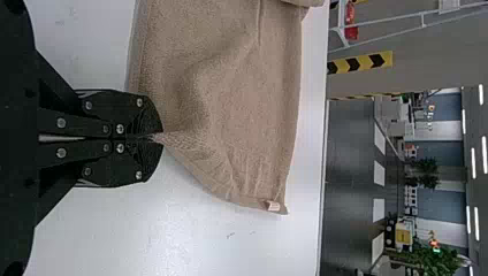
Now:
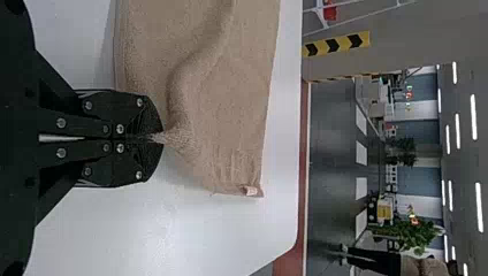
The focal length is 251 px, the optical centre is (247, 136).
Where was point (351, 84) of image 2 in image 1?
[370, 102]
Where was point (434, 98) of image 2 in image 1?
[458, 118]
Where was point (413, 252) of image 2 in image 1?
out of view
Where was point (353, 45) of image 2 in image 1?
[375, 64]
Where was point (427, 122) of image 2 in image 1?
[450, 143]
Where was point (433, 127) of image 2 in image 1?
[457, 148]
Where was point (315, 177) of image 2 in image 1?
[330, 197]
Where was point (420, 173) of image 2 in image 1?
[443, 196]
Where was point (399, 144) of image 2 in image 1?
[420, 165]
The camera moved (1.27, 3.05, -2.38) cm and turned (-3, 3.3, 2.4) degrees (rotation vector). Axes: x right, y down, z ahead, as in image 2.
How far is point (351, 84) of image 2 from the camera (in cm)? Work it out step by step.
Same point in image 1: (370, 102)
Lens distortion: small
With the camera's turn undone = (370, 102) rotated by (3, -3.3, -2.4) degrees = (352, 85)
Parallax in x = 352 − 351 = 1 px, too small to triangulate
Depth ≈ 598.8 cm
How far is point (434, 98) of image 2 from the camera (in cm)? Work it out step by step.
Same point in image 1: (458, 118)
Lens distortion: small
With the camera's turn undone = (458, 118) rotated by (3, -3.3, -2.4) degrees = (434, 98)
Parallax in x = 434 − 434 = 0 px, too small to triangulate
Depth ≈ 1233.6 cm
